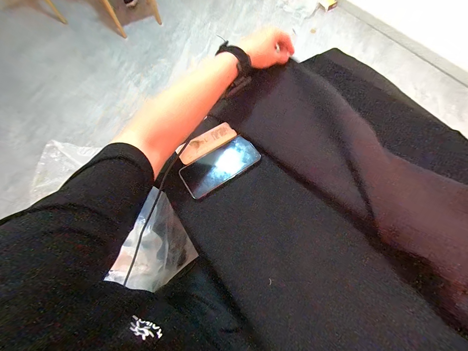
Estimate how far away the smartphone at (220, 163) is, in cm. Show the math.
Edges: (185, 187), (252, 145)
Physical size across the line of sight ≈ 16.9 cm
Apparent size = √((252 - 185)² + (187 - 145)²) = 79 px
Focal length ≈ 200 px
Distance from the camera = focal length · physical size / apparent size = 200 · 16.9 / 79 = 42.8 cm
